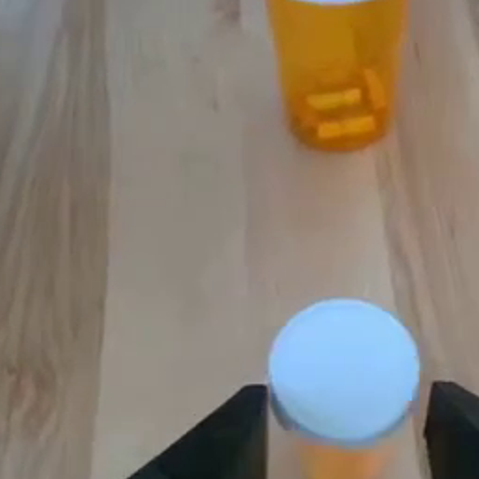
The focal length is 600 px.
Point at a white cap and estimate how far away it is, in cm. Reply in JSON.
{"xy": [345, 366], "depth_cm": 10.2}
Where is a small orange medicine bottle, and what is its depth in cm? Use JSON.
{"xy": [336, 6], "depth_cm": 15.3}
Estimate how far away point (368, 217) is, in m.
0.192
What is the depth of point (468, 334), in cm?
17.2
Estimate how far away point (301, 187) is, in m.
0.200
